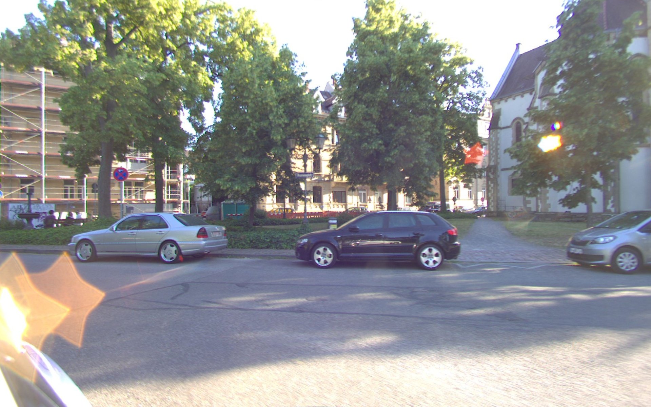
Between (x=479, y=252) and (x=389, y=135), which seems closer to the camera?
(x=479, y=252)

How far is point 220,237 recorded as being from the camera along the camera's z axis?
10.2 m

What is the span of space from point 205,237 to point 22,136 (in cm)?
3301

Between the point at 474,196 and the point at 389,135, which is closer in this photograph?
the point at 389,135

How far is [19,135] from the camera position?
30739 millimetres

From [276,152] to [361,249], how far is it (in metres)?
5.38

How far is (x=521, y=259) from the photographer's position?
31.5ft

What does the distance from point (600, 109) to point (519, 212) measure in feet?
80.5

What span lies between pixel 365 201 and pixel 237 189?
39168mm

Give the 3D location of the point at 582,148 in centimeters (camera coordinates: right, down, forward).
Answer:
(944, -188, 1221)

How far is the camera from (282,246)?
1171cm

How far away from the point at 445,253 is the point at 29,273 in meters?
9.88

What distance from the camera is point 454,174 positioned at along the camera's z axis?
126 ft

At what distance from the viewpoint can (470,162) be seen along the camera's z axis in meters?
32.8

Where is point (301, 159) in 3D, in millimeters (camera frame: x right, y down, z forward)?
(-734, -1574, 12857)

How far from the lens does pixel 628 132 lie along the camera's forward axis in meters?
11.2

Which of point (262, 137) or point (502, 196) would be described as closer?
point (262, 137)

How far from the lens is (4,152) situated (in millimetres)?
29146

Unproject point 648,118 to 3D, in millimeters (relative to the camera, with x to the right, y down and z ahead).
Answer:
(10474, -2608, 10811)

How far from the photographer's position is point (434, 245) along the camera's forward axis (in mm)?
7971

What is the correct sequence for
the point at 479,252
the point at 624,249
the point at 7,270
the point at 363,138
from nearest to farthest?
the point at 624,249 < the point at 7,270 < the point at 479,252 < the point at 363,138

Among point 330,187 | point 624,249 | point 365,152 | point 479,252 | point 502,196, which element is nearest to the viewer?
point 624,249

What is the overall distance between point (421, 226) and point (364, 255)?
1554 millimetres
